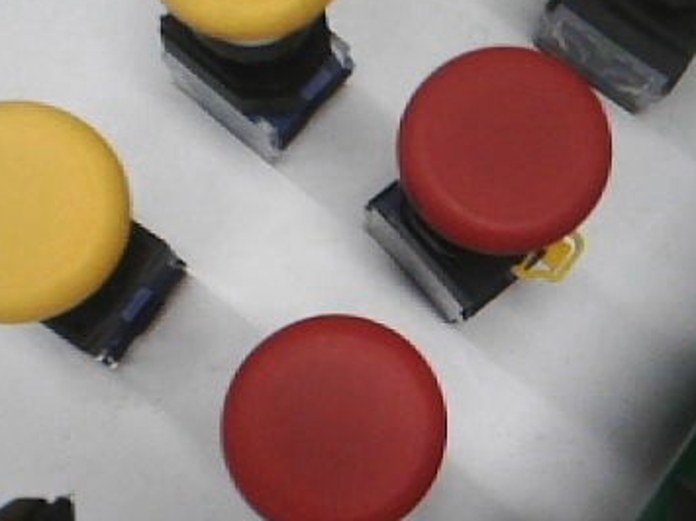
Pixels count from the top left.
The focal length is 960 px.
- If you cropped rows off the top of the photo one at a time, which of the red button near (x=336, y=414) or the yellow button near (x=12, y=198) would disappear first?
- The yellow button
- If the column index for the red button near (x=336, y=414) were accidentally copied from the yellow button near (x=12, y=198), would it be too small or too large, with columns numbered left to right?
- Too small
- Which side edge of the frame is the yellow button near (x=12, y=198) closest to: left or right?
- Left
